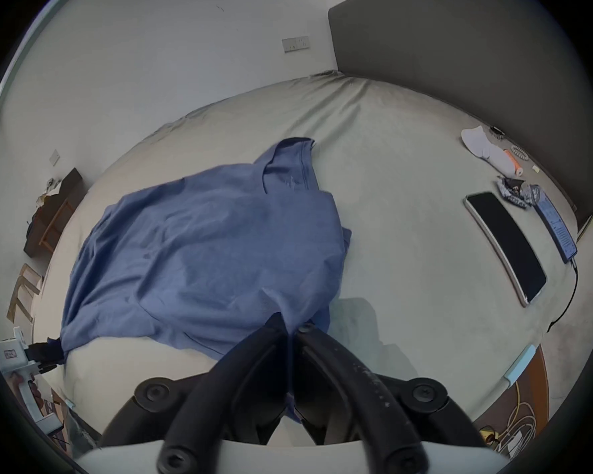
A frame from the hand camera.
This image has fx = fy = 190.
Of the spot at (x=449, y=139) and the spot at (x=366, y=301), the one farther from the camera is the spot at (x=449, y=139).
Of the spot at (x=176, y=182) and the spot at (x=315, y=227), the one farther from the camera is the spot at (x=176, y=182).
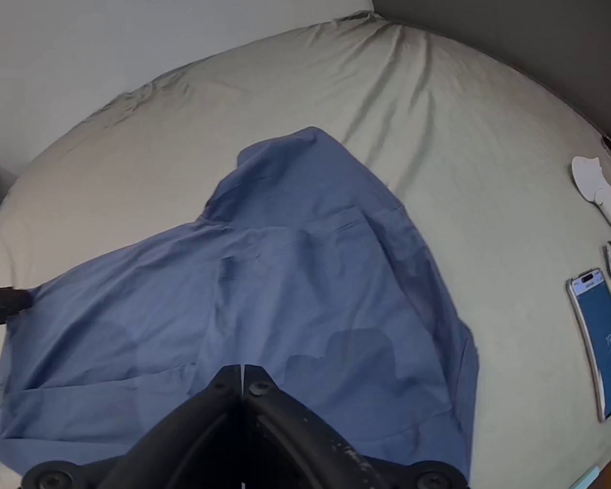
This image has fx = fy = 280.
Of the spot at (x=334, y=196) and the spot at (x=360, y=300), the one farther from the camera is the spot at (x=334, y=196).
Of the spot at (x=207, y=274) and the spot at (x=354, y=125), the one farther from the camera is the spot at (x=354, y=125).
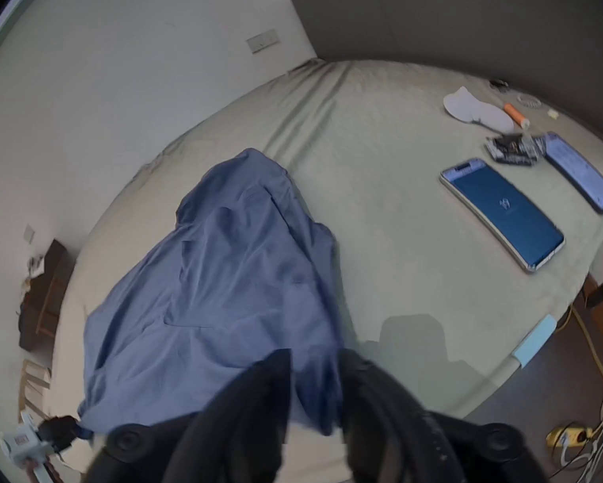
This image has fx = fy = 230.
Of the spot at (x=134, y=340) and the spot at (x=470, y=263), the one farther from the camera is the spot at (x=134, y=340).
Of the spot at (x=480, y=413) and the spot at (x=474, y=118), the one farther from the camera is the spot at (x=474, y=118).
